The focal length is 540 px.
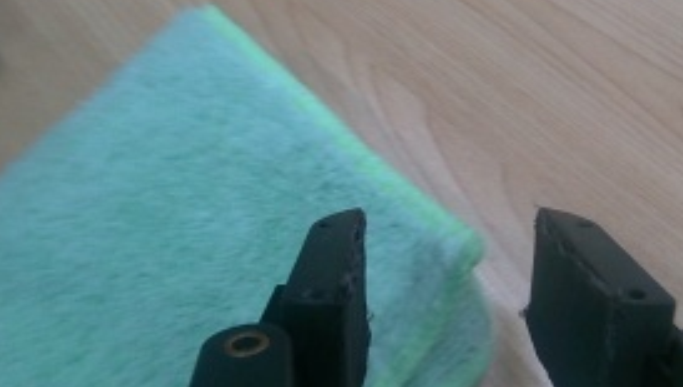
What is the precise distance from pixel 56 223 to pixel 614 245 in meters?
0.137

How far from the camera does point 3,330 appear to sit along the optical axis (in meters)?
0.128

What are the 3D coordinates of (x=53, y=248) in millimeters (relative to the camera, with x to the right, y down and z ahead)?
(-72, 14, 145)

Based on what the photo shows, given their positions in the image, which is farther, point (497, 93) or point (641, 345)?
point (497, 93)

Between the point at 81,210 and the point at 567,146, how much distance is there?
134 mm

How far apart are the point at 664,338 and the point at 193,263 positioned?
0.105 m

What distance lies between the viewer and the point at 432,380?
0.105 m

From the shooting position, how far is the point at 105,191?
0.514ft

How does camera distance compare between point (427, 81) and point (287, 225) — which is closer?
point (287, 225)

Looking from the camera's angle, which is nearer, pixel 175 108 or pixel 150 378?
pixel 150 378

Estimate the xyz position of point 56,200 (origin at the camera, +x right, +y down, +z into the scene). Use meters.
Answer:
(-0.077, 0.002, 0.158)

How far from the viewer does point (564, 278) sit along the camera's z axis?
8.2 centimetres

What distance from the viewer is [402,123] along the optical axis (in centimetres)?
16.0

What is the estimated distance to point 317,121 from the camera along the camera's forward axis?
0.158m

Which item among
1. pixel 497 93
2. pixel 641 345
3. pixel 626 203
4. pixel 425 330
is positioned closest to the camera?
pixel 641 345

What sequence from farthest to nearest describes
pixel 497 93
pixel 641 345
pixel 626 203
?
pixel 497 93
pixel 626 203
pixel 641 345

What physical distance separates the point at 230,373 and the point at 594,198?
4.43 inches

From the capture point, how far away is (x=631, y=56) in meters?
0.158

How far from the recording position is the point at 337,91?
168 mm

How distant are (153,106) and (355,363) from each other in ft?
0.403

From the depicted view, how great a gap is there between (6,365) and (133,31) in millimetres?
115

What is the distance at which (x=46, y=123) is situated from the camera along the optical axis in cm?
18.0

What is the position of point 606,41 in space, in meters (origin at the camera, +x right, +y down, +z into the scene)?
(0.083, -0.047, 0.162)
